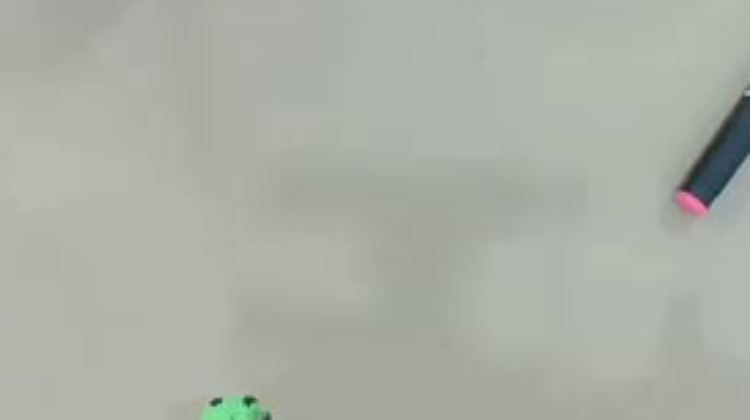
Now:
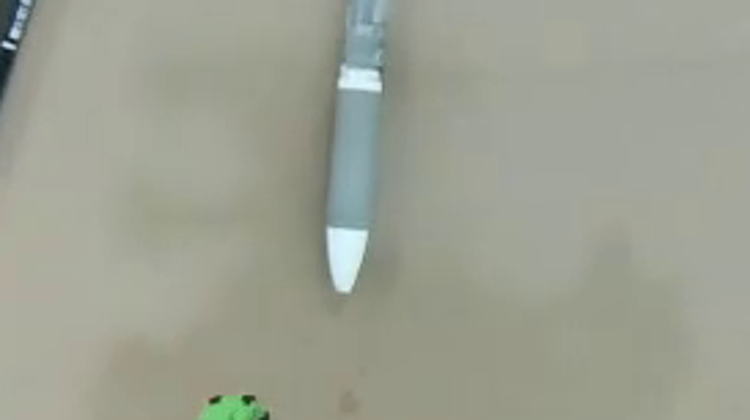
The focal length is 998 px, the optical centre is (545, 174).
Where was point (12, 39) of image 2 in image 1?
out of view
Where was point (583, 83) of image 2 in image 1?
out of view
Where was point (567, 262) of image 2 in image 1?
out of view
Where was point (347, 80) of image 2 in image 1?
out of view
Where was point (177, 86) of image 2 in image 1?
out of view
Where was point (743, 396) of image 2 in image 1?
out of view
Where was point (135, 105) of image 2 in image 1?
out of view
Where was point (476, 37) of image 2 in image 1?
out of view
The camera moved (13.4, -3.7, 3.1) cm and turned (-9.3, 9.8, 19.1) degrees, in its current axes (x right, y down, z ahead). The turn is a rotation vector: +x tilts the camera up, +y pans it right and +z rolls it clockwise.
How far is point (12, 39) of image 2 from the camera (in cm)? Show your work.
In image 1: out of view, so can't triangulate
Estimated depth ≈ 22.0 cm
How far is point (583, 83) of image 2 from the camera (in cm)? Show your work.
In image 1: out of view, so can't triangulate
Estimated depth ≈ 26.9 cm
